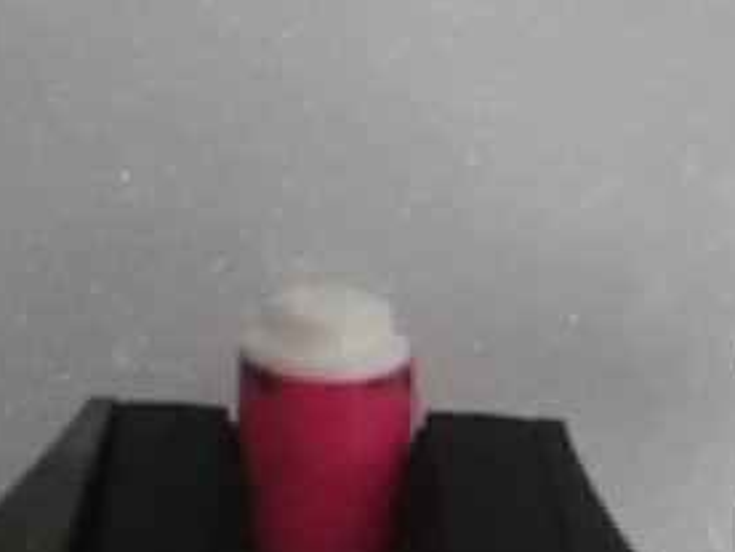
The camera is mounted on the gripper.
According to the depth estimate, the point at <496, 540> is 9.6 cm from the camera.
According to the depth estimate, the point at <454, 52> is 12.0 cm from the camera.
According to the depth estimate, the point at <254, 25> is 11.9 cm from the camera.
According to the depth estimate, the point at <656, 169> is 12.3 cm from the camera.
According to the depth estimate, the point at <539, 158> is 12.2 cm from the camera.
